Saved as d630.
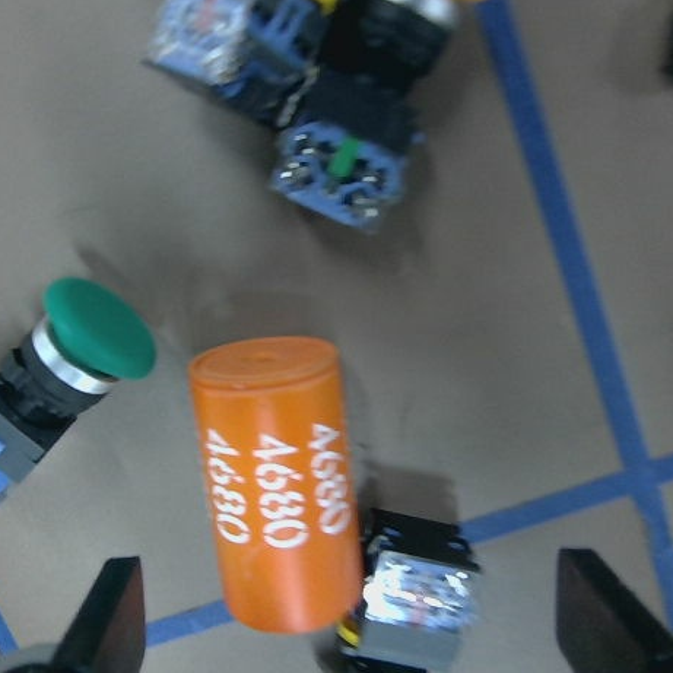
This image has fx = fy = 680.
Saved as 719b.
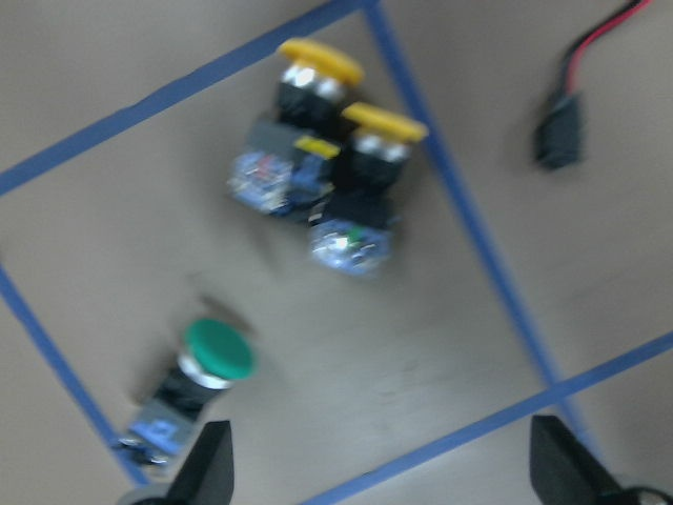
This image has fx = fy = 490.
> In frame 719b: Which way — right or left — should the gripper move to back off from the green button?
Right.
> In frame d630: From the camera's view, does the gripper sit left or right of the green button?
Right.
